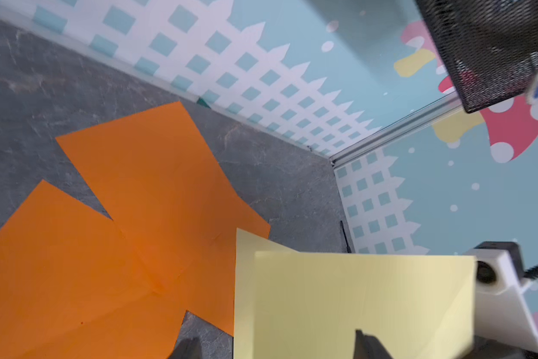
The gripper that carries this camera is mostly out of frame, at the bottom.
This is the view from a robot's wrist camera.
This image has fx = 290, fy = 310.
Q: Determine the axial distance between the fingertips and the yellow sheet located at [251, 243]. Use inches. Digits only.
A: 12.7
Q: Would you say the yellow sheet located at [251, 243] is left or right of the gripper?
A: left
